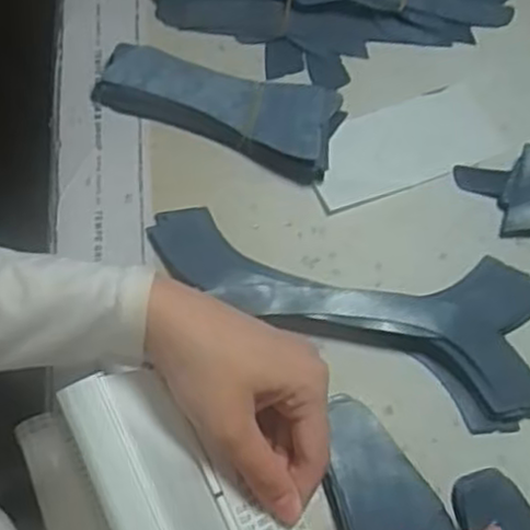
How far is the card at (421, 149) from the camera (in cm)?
56.2
